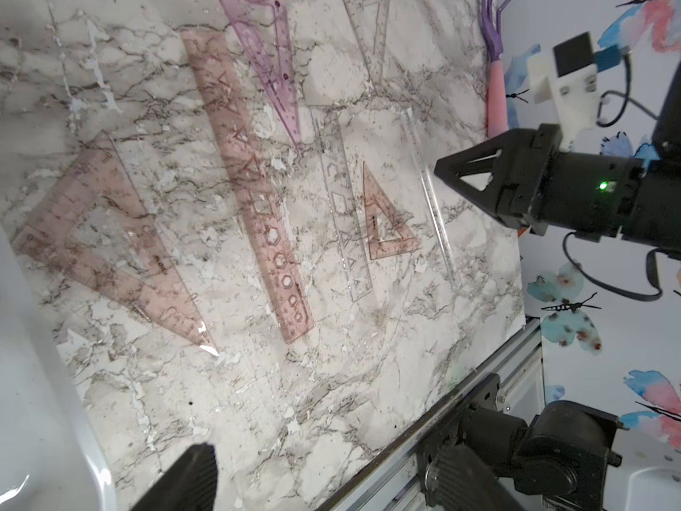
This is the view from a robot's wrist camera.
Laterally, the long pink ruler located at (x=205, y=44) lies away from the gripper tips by 3.1in left.
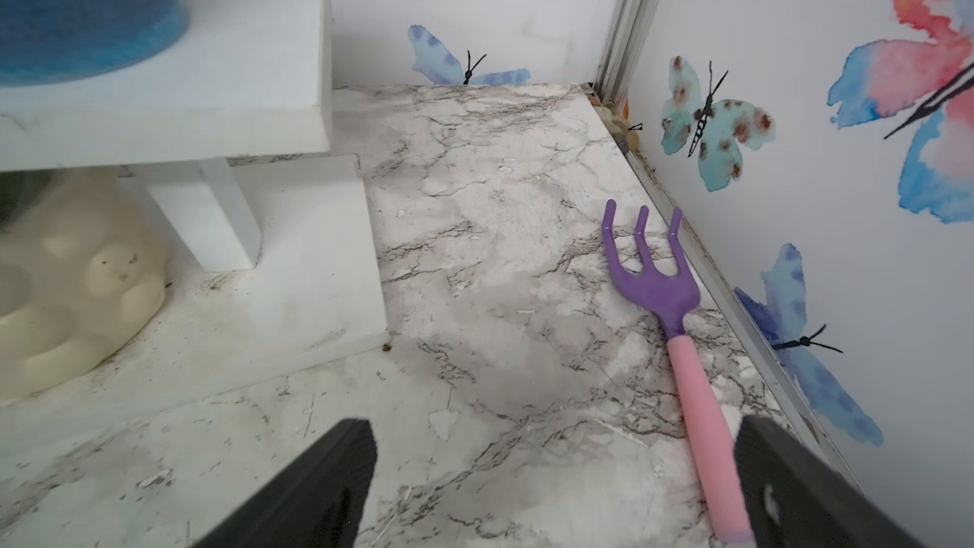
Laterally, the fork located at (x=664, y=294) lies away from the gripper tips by 3.4in right.
